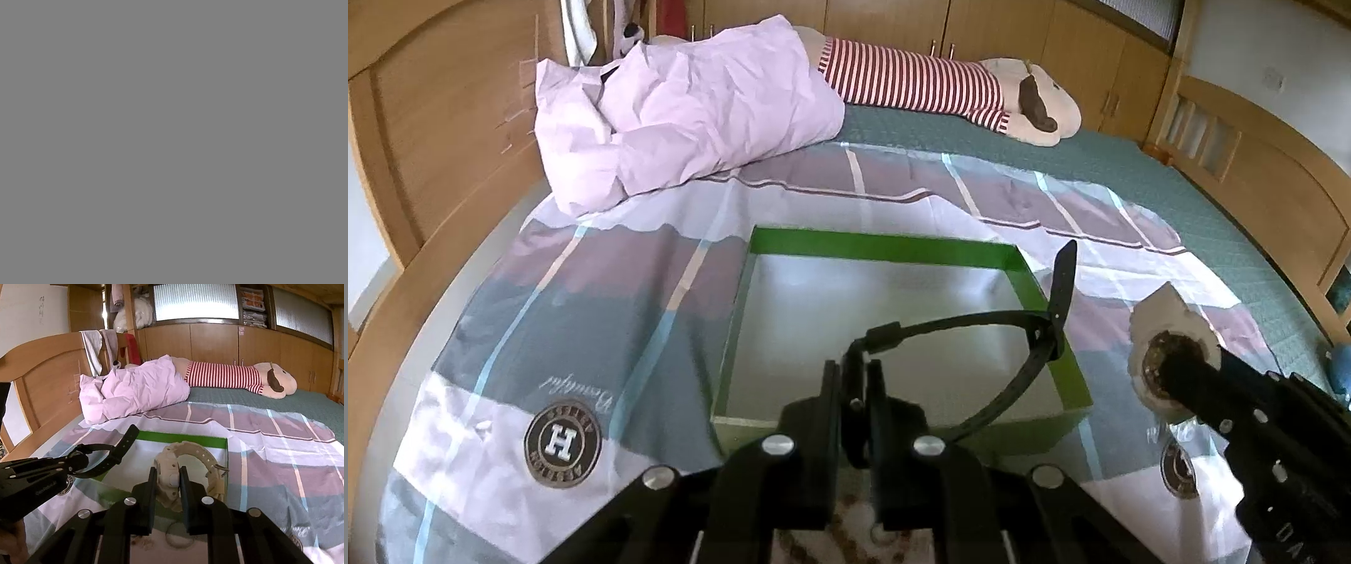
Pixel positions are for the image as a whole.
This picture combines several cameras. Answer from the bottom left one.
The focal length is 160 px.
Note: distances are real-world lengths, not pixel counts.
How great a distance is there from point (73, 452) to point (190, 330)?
121.6 cm

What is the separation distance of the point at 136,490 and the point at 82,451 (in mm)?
134

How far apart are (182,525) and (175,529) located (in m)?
0.017

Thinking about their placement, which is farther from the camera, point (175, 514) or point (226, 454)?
point (226, 454)

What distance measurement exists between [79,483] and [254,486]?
44.2 centimetres

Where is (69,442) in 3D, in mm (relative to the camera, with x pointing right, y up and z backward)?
(-419, -70, -528)

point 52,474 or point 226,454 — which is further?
point 226,454

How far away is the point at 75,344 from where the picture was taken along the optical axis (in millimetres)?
591

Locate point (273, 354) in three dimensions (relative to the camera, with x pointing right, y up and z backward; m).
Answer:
(0.822, 0.577, -0.962)

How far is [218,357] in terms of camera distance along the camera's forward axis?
1.114 meters

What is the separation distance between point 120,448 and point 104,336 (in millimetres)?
903

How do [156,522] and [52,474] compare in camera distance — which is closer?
[52,474]

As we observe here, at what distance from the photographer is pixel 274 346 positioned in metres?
0.930

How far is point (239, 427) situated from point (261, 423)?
111mm

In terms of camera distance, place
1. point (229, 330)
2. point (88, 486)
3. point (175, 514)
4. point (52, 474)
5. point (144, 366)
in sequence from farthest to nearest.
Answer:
point (229, 330) → point (144, 366) → point (88, 486) → point (175, 514) → point (52, 474)

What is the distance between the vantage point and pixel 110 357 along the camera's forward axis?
0.862m

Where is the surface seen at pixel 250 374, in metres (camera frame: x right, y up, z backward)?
(0.522, 0.337, -0.902)

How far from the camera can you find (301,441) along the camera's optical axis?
425 millimetres

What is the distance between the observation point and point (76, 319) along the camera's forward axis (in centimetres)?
154.2

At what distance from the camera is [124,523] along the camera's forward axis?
2.16 inches

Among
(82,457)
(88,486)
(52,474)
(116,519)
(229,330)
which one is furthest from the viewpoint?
(229,330)

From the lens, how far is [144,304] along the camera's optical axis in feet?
3.331

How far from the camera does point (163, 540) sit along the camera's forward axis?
225 mm
